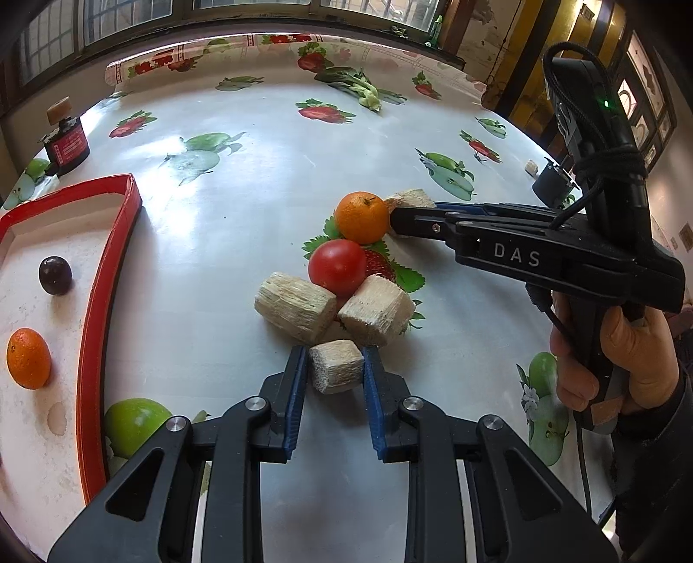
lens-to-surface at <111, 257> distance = 115 mm
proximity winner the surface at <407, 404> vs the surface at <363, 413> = the surface at <407, 404>
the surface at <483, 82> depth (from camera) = 960 mm
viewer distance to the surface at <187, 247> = 153 mm
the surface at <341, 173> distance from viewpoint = 221 mm
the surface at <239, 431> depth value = 63 mm
